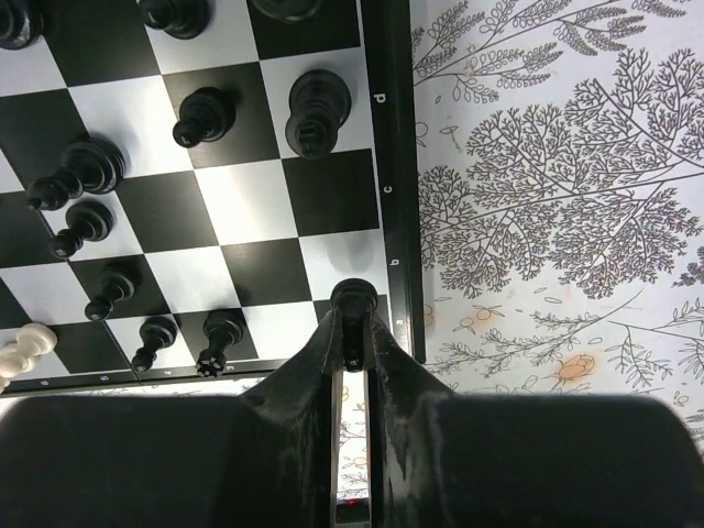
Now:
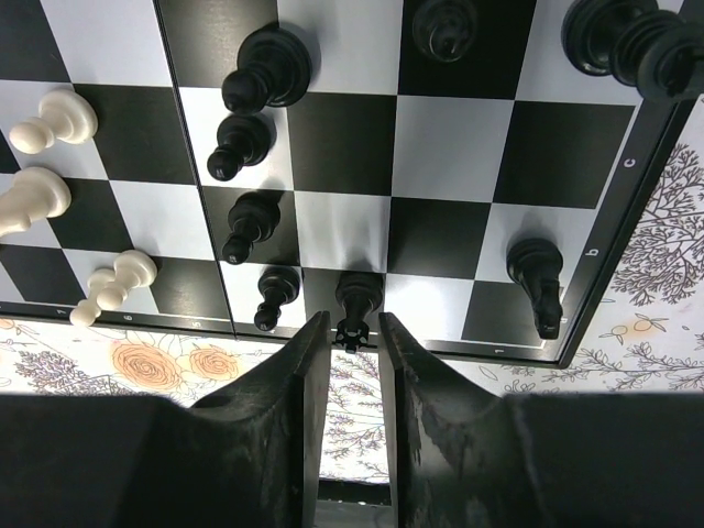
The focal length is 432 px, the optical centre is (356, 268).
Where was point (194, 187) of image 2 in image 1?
[65, 264]
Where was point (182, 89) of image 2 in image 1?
hidden
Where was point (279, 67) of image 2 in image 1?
[88, 167]
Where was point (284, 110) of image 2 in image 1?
[114, 194]
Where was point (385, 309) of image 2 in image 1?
[253, 338]
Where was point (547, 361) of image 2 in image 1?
hidden
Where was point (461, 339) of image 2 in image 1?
hidden
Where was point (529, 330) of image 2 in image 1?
hidden
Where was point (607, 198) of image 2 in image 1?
[384, 218]
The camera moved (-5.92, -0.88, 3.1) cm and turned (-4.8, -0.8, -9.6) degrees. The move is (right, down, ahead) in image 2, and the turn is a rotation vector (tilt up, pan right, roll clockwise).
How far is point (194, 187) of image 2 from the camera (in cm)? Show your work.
Match in image 1: (65, 264)
Lens distortion: small
With the camera's turn undone = (65, 264) rotated by (4.8, 0.8, 9.6) degrees = (79, 180)
Shift in x = 79 - 194 = -115 px
Pixels from centre = 79 - 356 = -277 px
Depth = (focal length × move right - pixels from centre × move ahead) / shift = (432 × (-5.92) - (-277) × 3.1) / (-115) = (-2557.44 - (-858.7)) / (-115) = -1698.74 / (-115) = 14.8 cm
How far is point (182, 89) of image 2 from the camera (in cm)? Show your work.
Match in image 1: hidden, so can't triangulate
Depth by eye ≈ 12.4 cm
